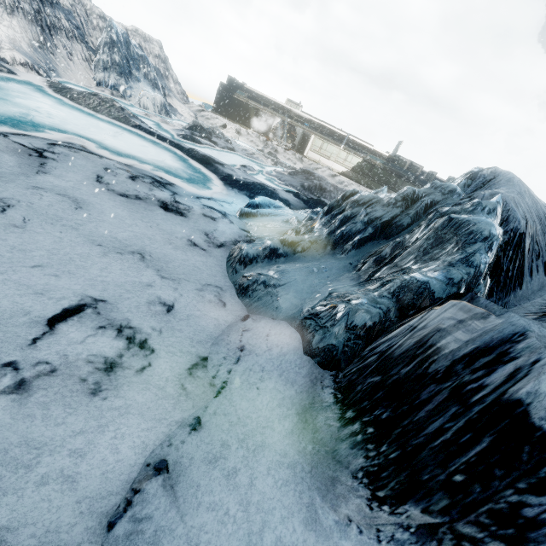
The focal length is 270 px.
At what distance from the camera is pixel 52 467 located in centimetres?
286

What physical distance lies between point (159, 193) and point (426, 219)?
8339 millimetres

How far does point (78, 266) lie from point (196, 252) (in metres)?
2.92

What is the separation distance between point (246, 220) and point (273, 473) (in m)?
9.15

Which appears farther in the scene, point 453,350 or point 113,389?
point 113,389

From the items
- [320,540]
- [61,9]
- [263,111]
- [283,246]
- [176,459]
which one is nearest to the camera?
[320,540]

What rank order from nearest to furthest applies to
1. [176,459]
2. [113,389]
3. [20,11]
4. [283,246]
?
[176,459] < [113,389] < [283,246] < [20,11]

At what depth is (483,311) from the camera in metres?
3.15

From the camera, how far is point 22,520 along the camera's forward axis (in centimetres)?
246

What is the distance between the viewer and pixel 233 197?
13.5 m

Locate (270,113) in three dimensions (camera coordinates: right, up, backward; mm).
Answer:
(-393, 21057, -35938)

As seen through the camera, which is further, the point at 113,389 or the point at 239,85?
the point at 239,85

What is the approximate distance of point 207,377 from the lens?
446 centimetres

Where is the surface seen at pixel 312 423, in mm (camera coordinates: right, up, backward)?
(588, -2232, -4047)

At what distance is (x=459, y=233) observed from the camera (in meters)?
4.83

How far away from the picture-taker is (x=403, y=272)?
16.4ft

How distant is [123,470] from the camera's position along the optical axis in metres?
3.09

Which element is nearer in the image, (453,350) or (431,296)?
(453,350)

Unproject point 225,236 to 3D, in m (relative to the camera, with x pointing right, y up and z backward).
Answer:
(-1.55, 1.19, -8.96)

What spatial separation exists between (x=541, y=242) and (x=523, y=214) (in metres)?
1.12

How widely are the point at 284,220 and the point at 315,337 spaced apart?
283 inches

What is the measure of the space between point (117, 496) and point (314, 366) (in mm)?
3160

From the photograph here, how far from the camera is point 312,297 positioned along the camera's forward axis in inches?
231
